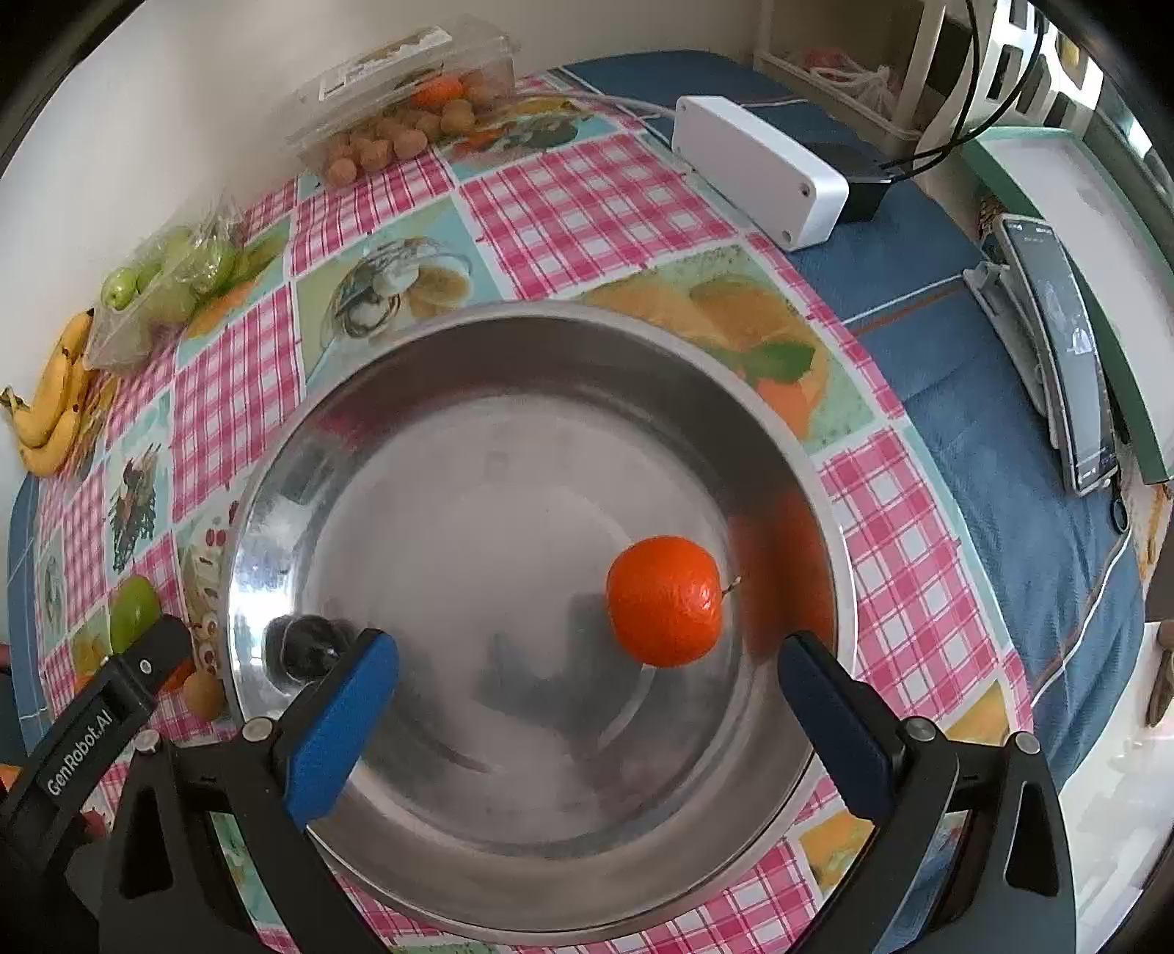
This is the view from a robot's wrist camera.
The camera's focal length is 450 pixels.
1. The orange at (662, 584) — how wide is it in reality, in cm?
3.3 cm.
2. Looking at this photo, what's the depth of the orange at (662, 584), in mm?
122 mm.
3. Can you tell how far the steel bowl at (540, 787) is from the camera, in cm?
14.1 cm.
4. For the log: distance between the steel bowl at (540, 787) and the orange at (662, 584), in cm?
9.2 cm.
